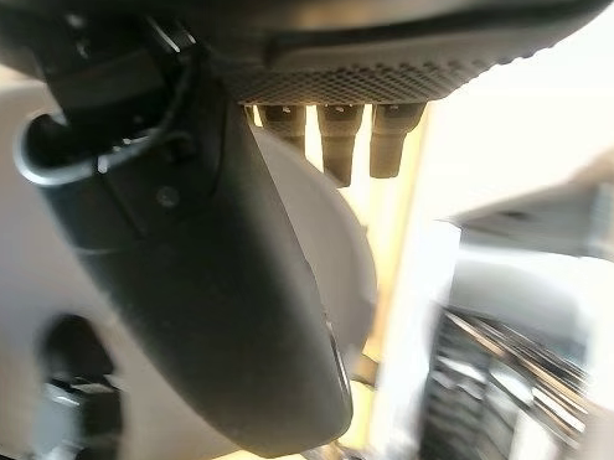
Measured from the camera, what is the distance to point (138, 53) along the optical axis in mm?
50

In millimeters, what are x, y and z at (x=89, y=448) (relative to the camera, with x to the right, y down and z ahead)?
(-90, 90, 150)

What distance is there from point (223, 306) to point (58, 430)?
14.3 centimetres

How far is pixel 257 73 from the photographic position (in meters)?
0.07

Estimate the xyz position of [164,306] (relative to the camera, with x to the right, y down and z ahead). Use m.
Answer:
(-0.023, 0.013, 0.060)

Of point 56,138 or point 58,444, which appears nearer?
point 56,138

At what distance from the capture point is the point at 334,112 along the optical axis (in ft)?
0.42

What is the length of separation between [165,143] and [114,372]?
0.570ft

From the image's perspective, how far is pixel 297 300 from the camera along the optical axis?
72 millimetres

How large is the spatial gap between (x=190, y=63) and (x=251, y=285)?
0.112 feet

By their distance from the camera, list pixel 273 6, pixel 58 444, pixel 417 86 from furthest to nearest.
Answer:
1. pixel 58 444
2. pixel 417 86
3. pixel 273 6

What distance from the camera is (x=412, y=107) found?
0.364ft

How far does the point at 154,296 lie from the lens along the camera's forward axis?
0.195 ft

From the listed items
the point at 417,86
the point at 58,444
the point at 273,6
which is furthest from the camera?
the point at 58,444

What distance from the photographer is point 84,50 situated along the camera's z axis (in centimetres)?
4.9

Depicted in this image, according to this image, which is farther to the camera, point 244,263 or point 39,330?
point 39,330

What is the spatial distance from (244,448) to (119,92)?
0.09 metres

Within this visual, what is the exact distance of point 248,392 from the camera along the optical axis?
0.254 feet

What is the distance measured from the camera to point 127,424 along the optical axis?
0.18 m

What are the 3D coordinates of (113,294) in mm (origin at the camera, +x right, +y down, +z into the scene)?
(-32, 11, 61)

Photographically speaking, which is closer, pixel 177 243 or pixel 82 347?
pixel 177 243

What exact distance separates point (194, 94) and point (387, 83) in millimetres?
38

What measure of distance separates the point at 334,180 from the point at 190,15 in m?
0.11
